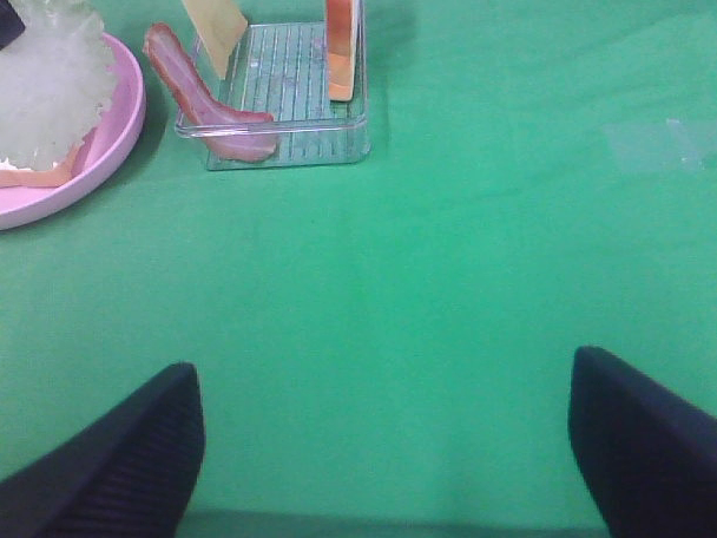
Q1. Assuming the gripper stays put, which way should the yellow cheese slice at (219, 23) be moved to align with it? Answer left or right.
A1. right

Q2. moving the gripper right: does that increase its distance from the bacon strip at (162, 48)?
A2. yes

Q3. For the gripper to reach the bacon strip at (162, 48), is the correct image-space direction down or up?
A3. up

